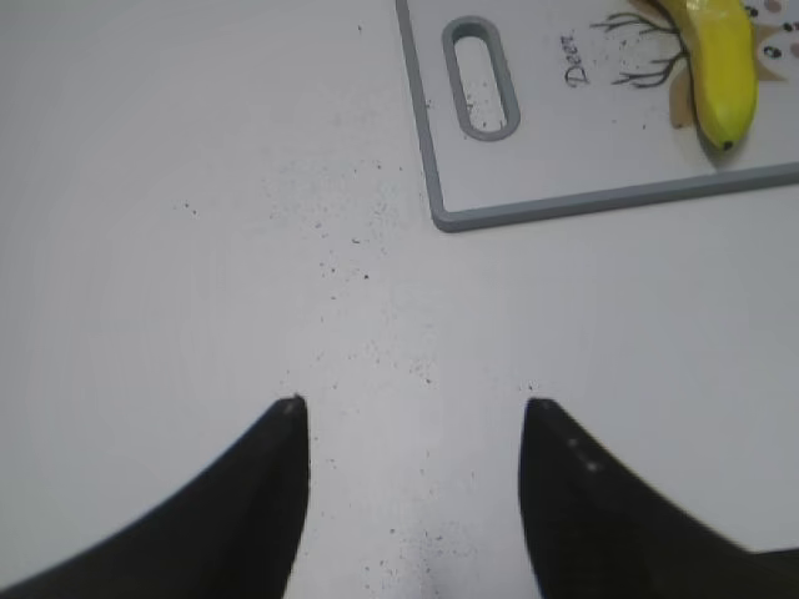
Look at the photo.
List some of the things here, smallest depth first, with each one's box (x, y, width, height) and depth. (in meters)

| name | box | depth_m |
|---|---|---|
| yellow banana | [650, 0, 108, 150] | 0.380 |
| white cutting board | [398, 0, 401, 230] | 0.390 |

